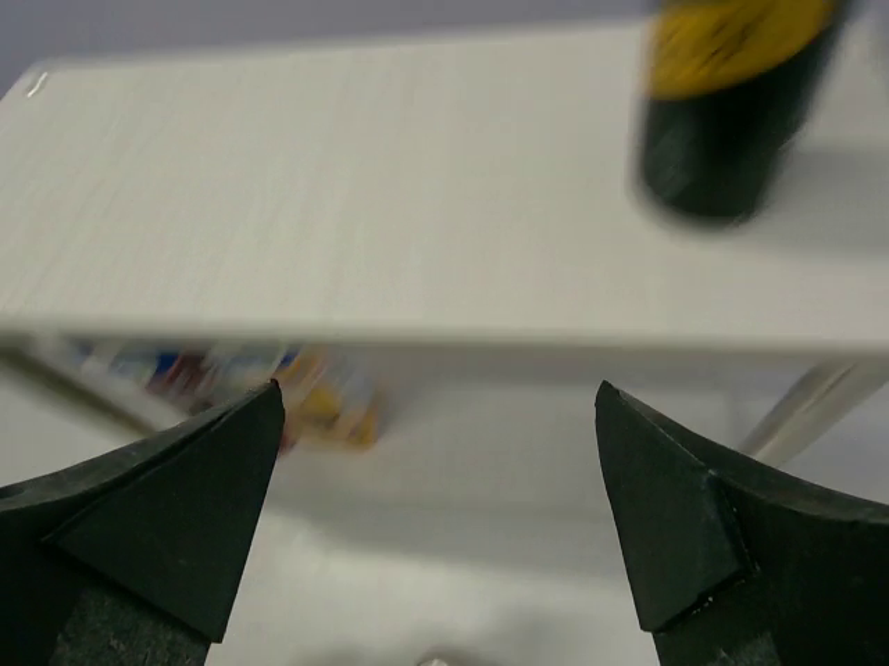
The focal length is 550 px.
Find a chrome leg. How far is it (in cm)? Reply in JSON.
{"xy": [831, 389], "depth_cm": 22.9}
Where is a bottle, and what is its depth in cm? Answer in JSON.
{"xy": [736, 70], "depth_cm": 14.9}
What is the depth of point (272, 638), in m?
0.486
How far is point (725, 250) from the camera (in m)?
0.215
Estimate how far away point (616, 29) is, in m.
0.295
